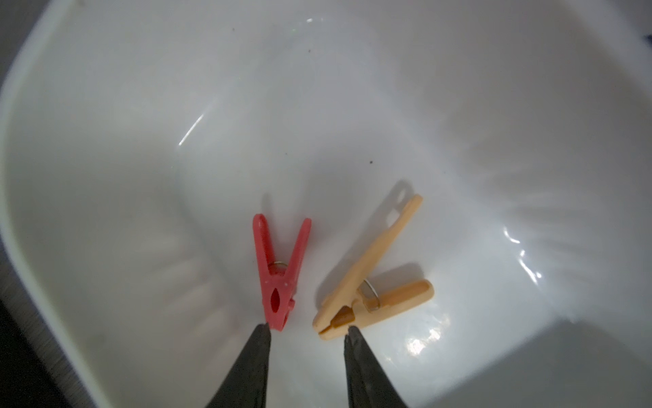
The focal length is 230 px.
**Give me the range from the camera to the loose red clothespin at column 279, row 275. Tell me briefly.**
Maybe 4.7 inches.

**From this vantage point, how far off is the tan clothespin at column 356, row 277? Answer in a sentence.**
That's 4.5 inches.

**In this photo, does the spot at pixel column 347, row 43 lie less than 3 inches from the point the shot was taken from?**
No

